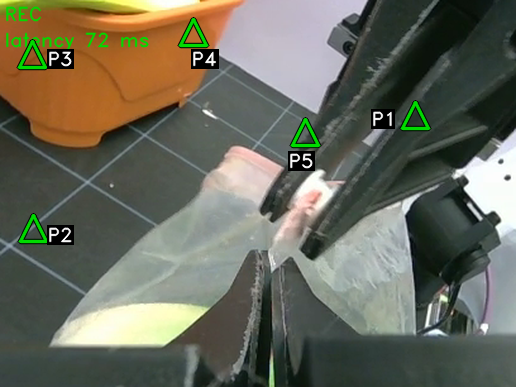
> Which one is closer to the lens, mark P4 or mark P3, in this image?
Mark P3.
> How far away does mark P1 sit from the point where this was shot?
~13.5 cm.
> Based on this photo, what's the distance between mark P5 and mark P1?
~58.6 cm.
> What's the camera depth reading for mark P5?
~71.6 cm.
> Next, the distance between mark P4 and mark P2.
~24.6 cm.
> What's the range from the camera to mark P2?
~45.0 cm.
